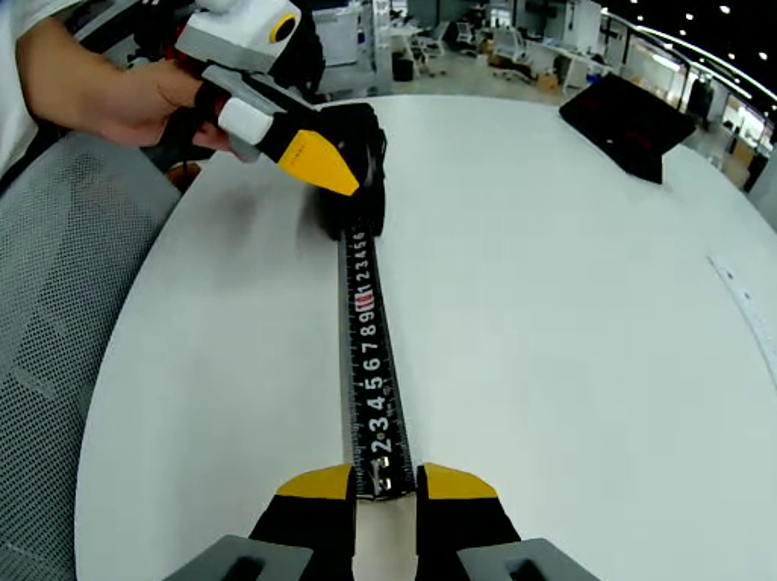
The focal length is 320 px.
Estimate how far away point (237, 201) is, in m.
0.275
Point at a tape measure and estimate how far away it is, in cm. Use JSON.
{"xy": [377, 428], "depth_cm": 13.0}
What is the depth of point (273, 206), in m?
0.263
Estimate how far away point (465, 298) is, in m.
0.184
